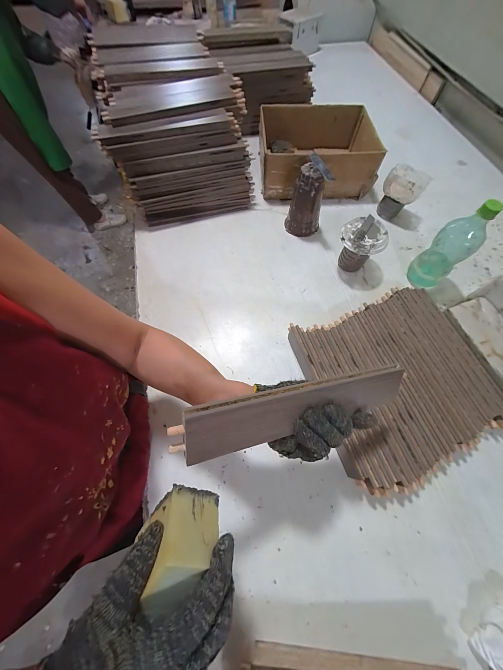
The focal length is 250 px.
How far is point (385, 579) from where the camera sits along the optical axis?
0.387 m

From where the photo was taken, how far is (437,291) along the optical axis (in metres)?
0.613

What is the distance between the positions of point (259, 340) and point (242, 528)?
34.3cm

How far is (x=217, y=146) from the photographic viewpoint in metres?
0.595

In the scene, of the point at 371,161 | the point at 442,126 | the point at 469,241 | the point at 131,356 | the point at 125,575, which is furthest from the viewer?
the point at 442,126

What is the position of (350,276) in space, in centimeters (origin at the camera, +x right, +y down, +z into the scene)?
(25.4, -15.0, 63.9)

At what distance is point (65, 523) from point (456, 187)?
3.931 feet

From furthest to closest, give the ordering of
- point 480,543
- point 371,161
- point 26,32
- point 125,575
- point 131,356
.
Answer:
1. point 26,32
2. point 371,161
3. point 480,543
4. point 131,356
5. point 125,575

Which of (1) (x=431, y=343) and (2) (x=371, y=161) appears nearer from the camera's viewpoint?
(1) (x=431, y=343)

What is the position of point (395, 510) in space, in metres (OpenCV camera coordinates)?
(0.246, 0.300, 0.425)

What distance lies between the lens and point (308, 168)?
1.857 ft

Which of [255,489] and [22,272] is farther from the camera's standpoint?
[255,489]

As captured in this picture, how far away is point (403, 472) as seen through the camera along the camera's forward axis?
0.404 metres

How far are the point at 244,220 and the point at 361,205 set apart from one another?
0.356 m

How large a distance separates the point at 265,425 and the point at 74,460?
0.176 metres

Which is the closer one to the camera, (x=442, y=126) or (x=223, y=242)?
(x=223, y=242)

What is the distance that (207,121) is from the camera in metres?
0.568

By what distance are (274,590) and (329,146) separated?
1.184 m

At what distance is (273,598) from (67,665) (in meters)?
0.316

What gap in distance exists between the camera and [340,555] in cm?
39.8

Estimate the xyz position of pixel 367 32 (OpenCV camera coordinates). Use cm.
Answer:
(61.0, -159.4, 130.7)

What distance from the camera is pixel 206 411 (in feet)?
0.725

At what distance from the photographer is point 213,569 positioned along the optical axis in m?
0.195
